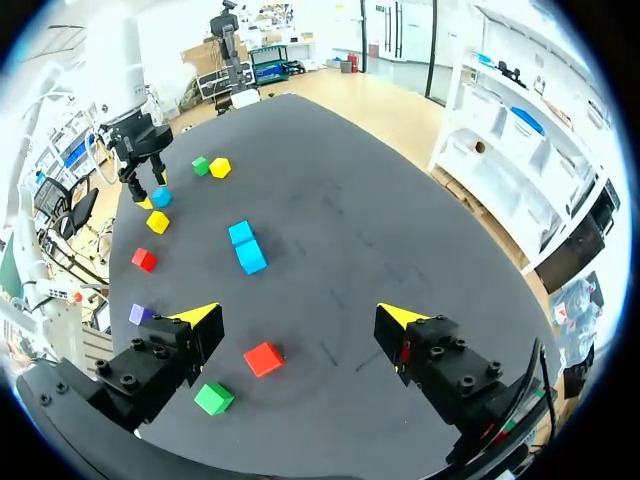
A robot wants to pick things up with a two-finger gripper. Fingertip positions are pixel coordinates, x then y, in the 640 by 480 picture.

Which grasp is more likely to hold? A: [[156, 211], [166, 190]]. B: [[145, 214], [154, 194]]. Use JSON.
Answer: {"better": "A", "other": "misses"}

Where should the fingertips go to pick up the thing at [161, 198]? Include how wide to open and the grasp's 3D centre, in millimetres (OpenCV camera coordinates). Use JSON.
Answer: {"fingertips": [[153, 209], [173, 191]], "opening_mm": 61, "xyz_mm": [-312, -72, 383]}

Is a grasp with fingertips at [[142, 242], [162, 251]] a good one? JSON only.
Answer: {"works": false, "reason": "misses"}

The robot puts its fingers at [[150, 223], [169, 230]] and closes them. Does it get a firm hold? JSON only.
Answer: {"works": true}

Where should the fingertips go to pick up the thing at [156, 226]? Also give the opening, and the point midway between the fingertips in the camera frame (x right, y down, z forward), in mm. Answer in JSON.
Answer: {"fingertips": [[151, 241], [167, 210]], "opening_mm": 74, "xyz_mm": [-287, -15, 342]}

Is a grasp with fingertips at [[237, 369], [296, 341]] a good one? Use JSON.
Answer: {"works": true}

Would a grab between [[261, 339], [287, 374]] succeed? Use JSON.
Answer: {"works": true}

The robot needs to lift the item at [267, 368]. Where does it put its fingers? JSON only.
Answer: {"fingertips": [[249, 370], [287, 348]]}

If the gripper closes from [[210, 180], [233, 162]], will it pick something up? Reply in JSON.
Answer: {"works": true}

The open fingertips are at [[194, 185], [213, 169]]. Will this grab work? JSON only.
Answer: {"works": false, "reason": "finger_hits_object"}

